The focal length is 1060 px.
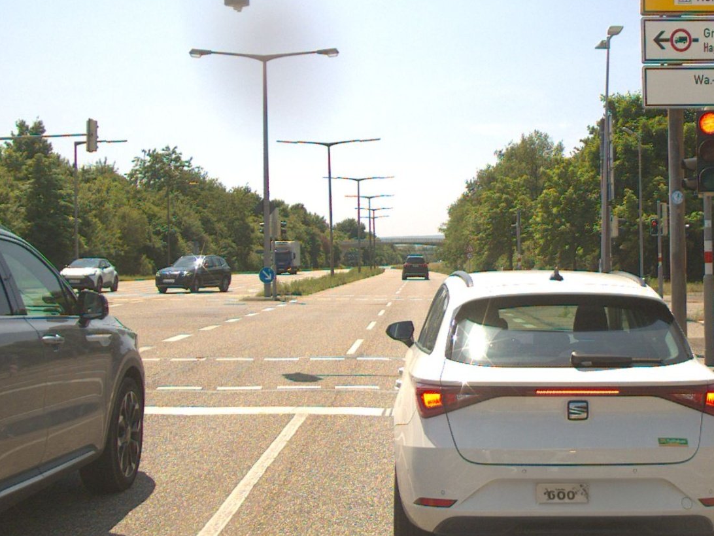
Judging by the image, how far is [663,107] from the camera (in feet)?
54.3

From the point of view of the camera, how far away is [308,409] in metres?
10.9

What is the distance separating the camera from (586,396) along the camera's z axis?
15.5 ft

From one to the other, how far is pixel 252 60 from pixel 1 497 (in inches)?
1452

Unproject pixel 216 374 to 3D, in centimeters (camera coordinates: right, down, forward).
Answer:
(-186, 136, 1435)

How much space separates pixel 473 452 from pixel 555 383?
0.47 metres

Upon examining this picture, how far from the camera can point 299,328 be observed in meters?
23.8

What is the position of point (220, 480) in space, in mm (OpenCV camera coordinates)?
(-938, 1400, 7454)

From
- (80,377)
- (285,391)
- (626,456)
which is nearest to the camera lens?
(626,456)

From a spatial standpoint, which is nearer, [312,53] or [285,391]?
[285,391]

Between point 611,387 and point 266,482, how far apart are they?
10.9 feet

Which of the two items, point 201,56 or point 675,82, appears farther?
point 201,56

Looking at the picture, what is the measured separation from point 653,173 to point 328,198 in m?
22.0

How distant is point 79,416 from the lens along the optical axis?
20.0ft

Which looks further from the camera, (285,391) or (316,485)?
(285,391)

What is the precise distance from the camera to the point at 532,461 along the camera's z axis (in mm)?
4678

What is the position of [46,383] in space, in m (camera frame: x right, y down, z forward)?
(-1.61, 0.57, 5.69)

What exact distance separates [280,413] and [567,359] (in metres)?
6.14

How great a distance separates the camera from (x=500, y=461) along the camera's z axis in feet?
15.4

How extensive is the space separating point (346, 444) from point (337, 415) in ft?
5.62

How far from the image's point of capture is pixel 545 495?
4640 millimetres

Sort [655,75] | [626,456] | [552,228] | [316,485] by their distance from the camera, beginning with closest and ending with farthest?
[626,456]
[316,485]
[655,75]
[552,228]

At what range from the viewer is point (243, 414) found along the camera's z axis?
416 inches
